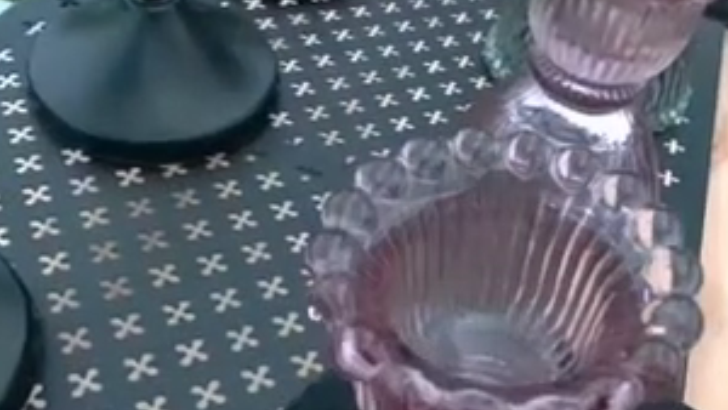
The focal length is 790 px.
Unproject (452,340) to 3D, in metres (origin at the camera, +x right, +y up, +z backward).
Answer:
(0.010, -0.016, -0.091)

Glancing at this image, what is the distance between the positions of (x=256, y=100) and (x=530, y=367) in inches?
5.78

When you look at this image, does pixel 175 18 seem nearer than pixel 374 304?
No

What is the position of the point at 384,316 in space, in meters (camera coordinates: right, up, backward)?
(0.002, -0.012, -0.084)

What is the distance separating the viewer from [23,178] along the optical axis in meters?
0.202

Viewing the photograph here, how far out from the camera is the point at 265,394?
168 mm

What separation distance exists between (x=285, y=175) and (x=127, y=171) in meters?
0.041

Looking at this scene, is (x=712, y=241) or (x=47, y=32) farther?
(x=712, y=241)

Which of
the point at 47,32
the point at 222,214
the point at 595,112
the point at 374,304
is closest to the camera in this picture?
the point at 374,304

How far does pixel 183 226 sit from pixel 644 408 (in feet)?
0.454

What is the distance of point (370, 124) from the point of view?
0.766 ft

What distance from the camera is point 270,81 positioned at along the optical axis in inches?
8.92

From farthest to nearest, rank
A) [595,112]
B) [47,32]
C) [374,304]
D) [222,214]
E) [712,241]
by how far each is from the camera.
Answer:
[712,241]
[47,32]
[222,214]
[595,112]
[374,304]

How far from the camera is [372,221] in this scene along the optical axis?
8.4 cm

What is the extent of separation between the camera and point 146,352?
0.171m

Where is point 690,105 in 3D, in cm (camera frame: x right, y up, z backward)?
(10.9, 3.3, -26.0)

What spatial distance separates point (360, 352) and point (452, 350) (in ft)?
0.053

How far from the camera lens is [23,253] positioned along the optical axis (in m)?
0.186

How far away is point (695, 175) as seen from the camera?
23.5 centimetres

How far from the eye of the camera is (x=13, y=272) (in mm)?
172

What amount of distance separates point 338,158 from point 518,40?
0.091 m

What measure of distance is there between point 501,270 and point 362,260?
0.058 feet

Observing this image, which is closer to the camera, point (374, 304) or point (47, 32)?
point (374, 304)
